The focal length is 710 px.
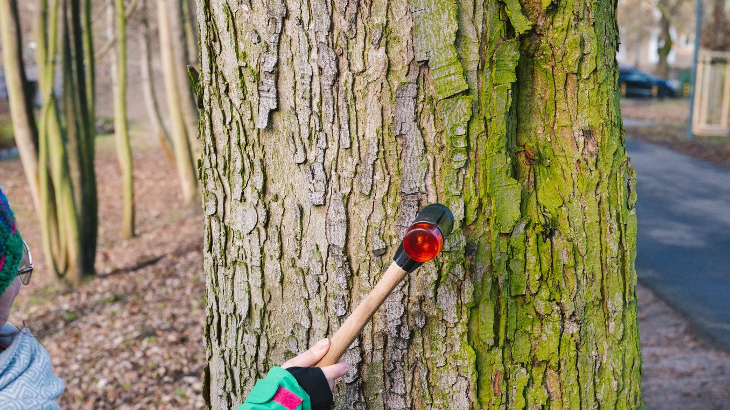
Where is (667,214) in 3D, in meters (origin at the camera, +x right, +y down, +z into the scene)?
(4.47, 0.15, 10.56)

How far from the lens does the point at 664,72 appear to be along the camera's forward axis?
38374 mm

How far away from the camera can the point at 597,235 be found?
1.77 m

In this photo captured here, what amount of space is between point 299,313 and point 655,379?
4.33 meters

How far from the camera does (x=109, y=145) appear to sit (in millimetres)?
22564

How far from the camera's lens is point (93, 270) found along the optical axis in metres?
8.83

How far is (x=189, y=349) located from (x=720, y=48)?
20228 mm

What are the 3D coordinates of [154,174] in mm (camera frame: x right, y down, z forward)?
(-5342, -771, 17870)

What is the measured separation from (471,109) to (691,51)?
40.6 meters

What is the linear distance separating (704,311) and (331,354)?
584 centimetres

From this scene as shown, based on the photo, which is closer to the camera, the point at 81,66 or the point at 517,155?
the point at 517,155

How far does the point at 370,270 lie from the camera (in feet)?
5.50

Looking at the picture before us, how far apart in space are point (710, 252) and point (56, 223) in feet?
25.7

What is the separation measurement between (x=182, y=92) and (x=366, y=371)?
9.97 meters

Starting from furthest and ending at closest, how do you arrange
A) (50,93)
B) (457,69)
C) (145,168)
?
(145,168), (50,93), (457,69)

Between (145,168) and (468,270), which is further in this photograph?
(145,168)

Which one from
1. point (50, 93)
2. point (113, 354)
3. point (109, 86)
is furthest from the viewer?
point (109, 86)

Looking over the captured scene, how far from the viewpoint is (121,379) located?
5.45 m

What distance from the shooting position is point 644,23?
46.9m

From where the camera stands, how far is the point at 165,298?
24.7 ft

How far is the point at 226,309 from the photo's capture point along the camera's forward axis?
1.90m

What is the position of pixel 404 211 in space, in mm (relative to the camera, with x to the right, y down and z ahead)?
(91, 16, 1640)

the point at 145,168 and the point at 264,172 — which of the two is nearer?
the point at 264,172
